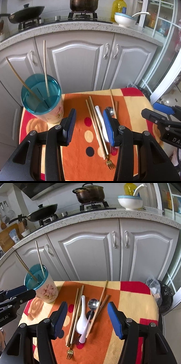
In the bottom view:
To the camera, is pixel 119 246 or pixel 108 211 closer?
pixel 108 211

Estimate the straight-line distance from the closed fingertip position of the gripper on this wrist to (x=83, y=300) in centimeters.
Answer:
18.8

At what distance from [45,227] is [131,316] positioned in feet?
2.005

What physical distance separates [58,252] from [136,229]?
0.528 m

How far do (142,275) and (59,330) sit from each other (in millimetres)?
709

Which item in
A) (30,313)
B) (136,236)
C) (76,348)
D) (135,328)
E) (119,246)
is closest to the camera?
(135,328)

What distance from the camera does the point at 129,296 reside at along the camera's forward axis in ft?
0.936

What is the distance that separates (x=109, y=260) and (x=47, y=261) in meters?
0.497

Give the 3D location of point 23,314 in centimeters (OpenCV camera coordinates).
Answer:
(-34.8, 20.2, 30.9)

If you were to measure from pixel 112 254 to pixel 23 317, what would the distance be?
2.083 ft

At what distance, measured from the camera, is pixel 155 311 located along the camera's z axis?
0.216 metres

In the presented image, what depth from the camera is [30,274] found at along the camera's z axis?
30.7 cm

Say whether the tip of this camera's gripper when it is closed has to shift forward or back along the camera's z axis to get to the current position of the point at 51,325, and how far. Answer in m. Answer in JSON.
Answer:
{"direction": "back", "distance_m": 0.060}

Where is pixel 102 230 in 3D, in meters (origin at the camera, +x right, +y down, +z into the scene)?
(0.067, -0.237, 0.429)

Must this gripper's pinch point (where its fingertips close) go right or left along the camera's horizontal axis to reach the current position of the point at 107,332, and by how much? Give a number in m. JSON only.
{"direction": "right", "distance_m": 0.059}

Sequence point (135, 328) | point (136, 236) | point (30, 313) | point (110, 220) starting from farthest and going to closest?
1. point (136, 236)
2. point (110, 220)
3. point (30, 313)
4. point (135, 328)

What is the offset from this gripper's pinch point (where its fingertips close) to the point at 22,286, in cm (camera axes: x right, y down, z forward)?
(-14.9, -2.3, 2.2)

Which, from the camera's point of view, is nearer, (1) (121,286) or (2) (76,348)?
(2) (76,348)

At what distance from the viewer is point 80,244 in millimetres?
512

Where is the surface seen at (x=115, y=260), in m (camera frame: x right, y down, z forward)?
(0.172, -0.091, 0.562)

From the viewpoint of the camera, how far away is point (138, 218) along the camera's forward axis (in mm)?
326

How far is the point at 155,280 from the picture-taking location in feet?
1.767

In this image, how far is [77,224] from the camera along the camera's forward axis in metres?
0.415

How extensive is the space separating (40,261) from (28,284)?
11.3 centimetres

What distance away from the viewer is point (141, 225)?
1.159 ft

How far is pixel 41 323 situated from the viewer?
0.205 feet
